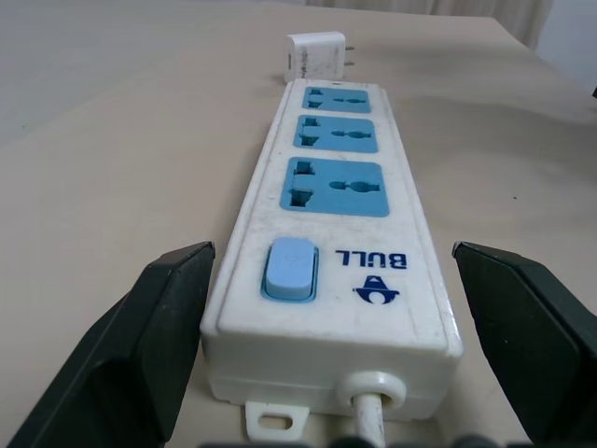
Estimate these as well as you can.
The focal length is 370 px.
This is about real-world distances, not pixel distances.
> What's the as-the-crow-flies distance from pixel x=365, y=349 to pixel x=586, y=313?
It comes to 4.1 cm.
> Distance of pixel x=304, y=207 from the lens?
About 11.0 cm from the camera.
> Find the difference in distance from the camera, pixel x=525, y=106 versus pixel x=365, y=349.
About 19.8 cm further away.
